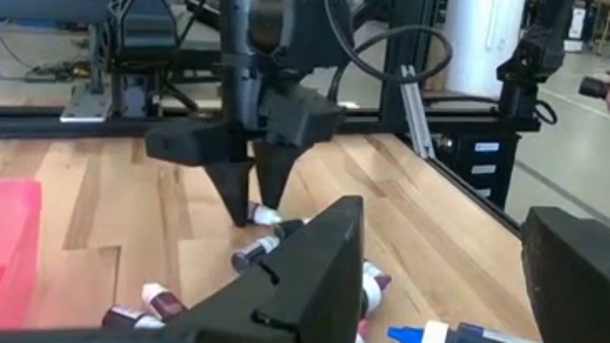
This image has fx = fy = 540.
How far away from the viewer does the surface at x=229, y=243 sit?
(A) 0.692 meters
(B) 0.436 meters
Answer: (B)
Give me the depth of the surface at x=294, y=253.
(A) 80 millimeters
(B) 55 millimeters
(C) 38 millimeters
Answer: (A)
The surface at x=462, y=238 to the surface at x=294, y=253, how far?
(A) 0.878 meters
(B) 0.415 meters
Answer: (B)
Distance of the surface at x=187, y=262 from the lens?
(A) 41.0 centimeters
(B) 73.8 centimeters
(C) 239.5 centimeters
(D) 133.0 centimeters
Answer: (A)
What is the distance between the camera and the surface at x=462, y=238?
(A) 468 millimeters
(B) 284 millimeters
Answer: (A)
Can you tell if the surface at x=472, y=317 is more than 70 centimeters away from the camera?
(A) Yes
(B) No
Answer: (B)
